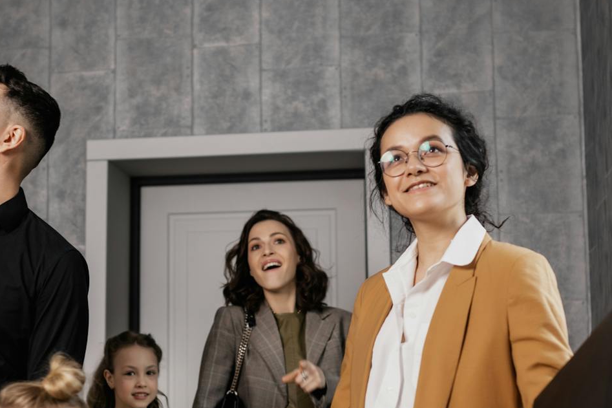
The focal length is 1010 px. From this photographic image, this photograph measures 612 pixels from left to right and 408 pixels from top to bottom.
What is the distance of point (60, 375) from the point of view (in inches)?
66.5

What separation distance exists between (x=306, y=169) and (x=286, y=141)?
0.25 meters

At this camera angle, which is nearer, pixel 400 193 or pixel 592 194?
pixel 400 193

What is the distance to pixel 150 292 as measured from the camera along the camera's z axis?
12.6 feet

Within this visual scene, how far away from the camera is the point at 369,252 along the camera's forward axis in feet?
11.6

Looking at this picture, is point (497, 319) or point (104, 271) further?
point (104, 271)

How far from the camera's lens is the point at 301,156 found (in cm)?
364

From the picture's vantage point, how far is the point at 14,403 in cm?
167

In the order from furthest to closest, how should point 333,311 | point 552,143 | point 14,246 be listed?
1. point 552,143
2. point 333,311
3. point 14,246

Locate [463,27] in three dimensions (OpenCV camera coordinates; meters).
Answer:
(0.55, -0.62, 3.65)

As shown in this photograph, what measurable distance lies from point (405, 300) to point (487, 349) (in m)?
0.22

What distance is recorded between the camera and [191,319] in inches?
150

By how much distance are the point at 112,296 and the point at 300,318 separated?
40.4 inches

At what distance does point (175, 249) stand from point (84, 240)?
0.40 meters

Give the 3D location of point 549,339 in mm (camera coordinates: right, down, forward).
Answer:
(353, 197, 1477)

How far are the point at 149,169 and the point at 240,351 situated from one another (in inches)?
47.2

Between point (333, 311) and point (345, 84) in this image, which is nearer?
point (333, 311)

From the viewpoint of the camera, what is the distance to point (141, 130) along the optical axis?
3691 mm

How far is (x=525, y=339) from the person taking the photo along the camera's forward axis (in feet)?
4.92

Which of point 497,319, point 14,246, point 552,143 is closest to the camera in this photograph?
point 497,319

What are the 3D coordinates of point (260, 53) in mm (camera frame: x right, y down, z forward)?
(-165, -538, 3693)

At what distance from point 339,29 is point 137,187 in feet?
3.25

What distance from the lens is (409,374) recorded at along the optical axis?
64.0 inches
